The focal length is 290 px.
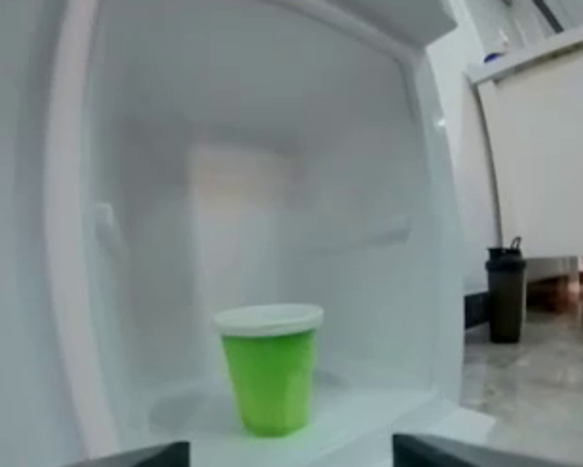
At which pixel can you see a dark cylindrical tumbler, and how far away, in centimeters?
(509, 291), 50.1 centimeters

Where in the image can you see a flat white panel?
(566, 181)

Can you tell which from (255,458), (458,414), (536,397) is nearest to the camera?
(255,458)

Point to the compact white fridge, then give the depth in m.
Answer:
(232,69), 0.228 m

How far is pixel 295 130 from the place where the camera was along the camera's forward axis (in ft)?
1.06

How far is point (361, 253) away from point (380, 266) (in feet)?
0.08

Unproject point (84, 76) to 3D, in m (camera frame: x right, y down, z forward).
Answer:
(-0.080, -0.067, 0.098)

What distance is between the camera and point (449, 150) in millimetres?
227

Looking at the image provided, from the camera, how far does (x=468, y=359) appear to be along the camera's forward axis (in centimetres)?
42.0

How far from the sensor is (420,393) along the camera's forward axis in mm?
190

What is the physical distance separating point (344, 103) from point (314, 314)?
0.689 feet

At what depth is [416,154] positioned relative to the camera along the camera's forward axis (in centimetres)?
21.8

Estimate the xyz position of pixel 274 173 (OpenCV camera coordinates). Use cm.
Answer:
(-1.8, -6.5, 31.6)

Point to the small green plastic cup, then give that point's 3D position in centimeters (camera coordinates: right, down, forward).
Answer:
(272, 373), at (-1.0, 7.7, 14.5)

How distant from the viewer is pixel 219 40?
0.634ft

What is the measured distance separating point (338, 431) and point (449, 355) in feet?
0.36

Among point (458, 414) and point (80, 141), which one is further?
point (458, 414)

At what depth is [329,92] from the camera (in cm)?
27.0

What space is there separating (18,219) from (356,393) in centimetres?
23.3

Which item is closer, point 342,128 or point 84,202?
point 84,202

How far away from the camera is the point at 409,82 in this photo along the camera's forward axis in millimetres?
223
